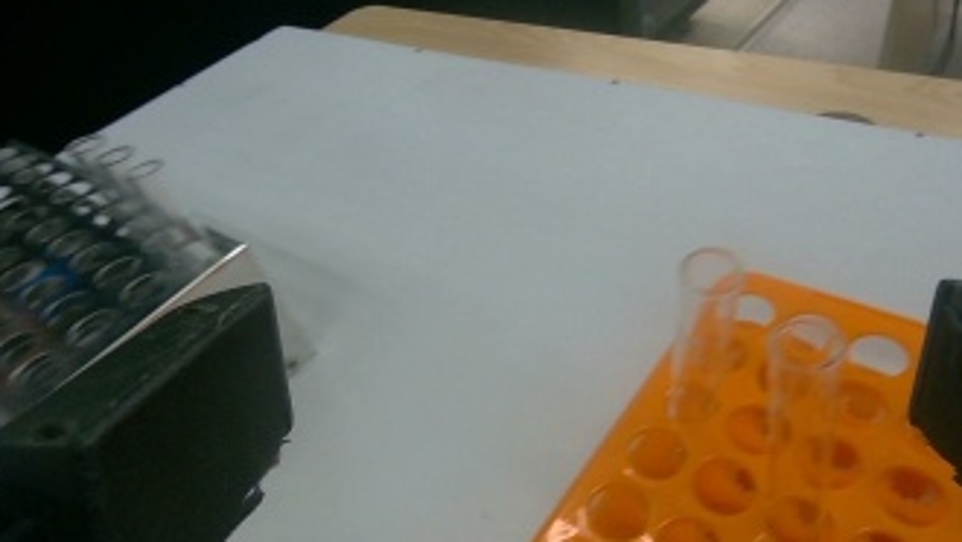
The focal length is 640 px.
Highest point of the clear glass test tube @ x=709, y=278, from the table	115 millimetres
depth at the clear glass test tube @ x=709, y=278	152 millimetres
